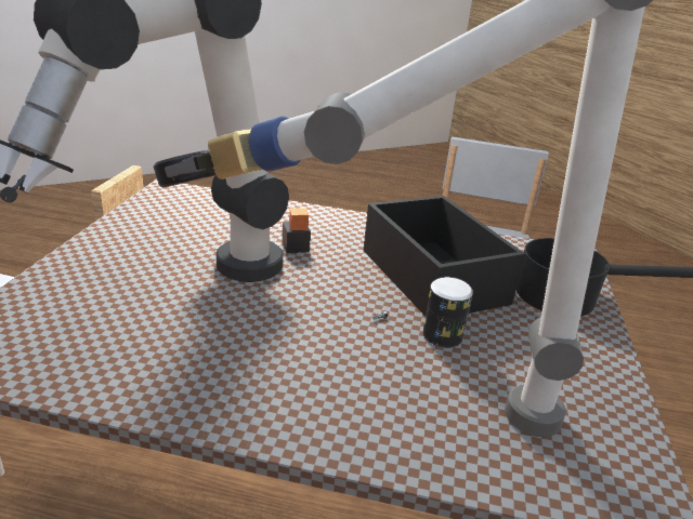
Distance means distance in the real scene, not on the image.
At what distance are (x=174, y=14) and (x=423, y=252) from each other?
1.942ft

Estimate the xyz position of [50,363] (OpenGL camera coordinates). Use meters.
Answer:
(-0.473, -0.167, -0.934)

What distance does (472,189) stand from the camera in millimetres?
2652

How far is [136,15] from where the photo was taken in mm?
869

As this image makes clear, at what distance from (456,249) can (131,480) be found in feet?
4.28

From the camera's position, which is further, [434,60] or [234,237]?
[234,237]

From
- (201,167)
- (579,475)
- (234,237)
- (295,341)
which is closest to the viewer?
(201,167)

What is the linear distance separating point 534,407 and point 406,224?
1.949ft

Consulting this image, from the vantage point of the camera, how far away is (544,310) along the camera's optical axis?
0.82m

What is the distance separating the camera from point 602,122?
0.67m

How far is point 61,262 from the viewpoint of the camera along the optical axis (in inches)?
47.57

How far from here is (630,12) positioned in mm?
615

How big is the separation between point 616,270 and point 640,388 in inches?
10.78

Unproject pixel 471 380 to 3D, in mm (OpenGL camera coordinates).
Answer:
(211, -203, -985)

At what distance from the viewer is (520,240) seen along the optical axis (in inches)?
58.43

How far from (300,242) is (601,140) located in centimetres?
75.9

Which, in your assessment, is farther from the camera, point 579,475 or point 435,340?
point 435,340

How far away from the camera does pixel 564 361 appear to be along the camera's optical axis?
32.11 inches

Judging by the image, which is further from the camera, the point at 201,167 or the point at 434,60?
the point at 201,167

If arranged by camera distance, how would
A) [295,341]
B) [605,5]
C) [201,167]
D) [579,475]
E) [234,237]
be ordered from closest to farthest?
[605,5] → [201,167] → [579,475] → [295,341] → [234,237]

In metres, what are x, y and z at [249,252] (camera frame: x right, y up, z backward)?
(-0.198, 0.014, -1.196)

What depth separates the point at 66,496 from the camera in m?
1.80

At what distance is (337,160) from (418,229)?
0.75m
